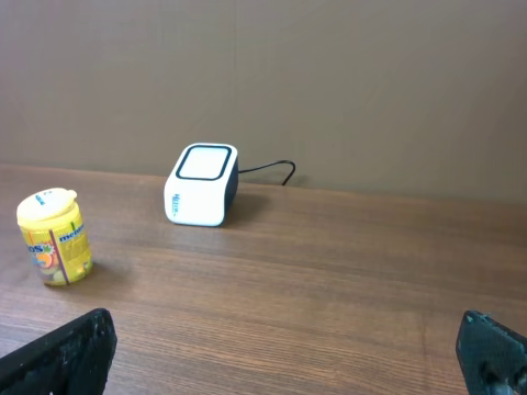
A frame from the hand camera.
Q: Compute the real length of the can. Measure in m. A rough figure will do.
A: 0.11 m
